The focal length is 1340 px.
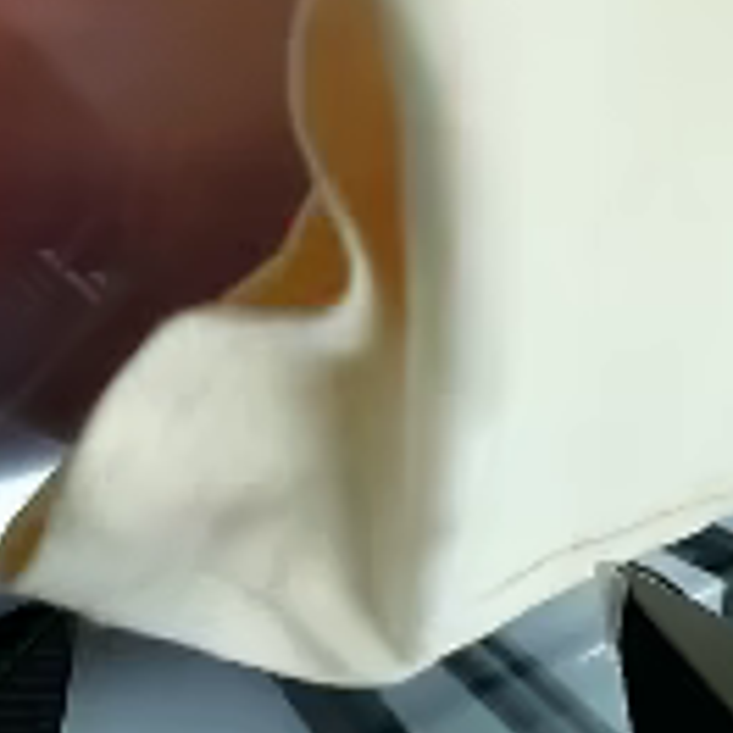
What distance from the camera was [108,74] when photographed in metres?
0.154

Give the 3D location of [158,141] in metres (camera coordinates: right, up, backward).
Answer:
(-0.025, 0.027, -0.163)

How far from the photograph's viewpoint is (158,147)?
16.4 centimetres

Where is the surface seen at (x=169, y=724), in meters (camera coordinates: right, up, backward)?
(-0.036, -0.065, -0.239)

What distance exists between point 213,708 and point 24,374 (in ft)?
0.320

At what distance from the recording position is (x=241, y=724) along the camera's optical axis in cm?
25.3

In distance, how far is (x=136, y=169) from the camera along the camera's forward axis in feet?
0.536

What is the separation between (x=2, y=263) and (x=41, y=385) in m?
0.021

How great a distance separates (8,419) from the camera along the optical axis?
0.173 meters

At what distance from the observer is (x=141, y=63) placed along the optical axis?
0.155 metres

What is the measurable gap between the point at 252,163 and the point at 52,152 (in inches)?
1.15

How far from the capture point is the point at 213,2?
0.157 metres

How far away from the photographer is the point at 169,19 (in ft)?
0.506

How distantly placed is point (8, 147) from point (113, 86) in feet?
0.047

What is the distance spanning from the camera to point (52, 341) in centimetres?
17.0

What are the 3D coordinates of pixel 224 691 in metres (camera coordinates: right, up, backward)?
(-0.026, -0.060, -0.244)
